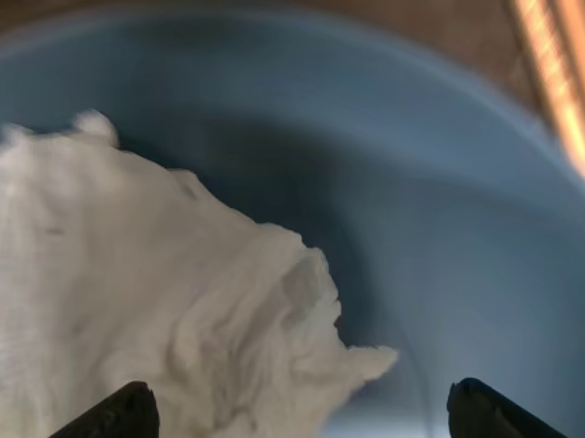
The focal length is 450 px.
Looking at this frame, should the TCP go left to align with the crumpled white tissue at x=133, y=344? Answer yes or no.
=> yes
My fingers vs the plate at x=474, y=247: how far apart, left to right, in cm? Tell me briefly.
=> Approximately 4.3 cm to the right.
From what the wrist cam shows, up or down to be dead-on the plate? Answer in a sentence.
=> The answer is up.
Give the along-axis distance from the fingertip plane to the plate. Measure in cm. Tell me briefly.
=> 2.6 cm.
Looking down the gripper's axis, how far ahead of the tips is the crumpled white tissue, in cm? Tell me briefly.
=> Approximately 1.5 cm.
